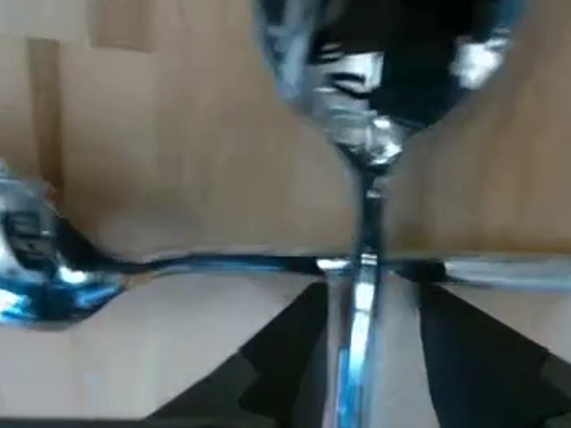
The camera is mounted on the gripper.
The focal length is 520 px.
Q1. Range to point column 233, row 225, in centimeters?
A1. about 9.7 centimeters

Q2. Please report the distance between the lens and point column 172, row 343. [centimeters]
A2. about 11.0 centimeters

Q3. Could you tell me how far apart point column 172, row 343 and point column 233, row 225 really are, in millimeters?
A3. about 31 millimeters

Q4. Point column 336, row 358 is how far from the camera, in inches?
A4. about 4.4 inches

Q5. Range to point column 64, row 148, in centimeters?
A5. about 9.1 centimeters

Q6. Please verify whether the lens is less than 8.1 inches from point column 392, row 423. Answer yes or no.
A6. yes

